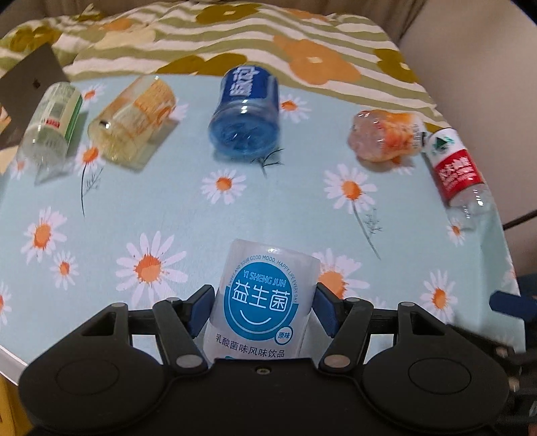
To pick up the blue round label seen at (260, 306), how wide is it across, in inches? 1.4 in.
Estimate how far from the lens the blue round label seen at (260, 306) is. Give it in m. 0.115 m.
